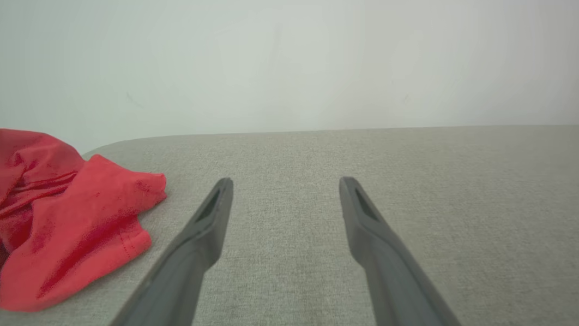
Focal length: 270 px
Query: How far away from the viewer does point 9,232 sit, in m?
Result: 0.186
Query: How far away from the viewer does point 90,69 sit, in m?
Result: 0.530
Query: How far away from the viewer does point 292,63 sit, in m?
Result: 0.542
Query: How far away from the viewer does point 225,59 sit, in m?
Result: 0.533
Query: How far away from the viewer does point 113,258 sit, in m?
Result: 0.192
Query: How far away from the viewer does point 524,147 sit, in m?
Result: 0.360
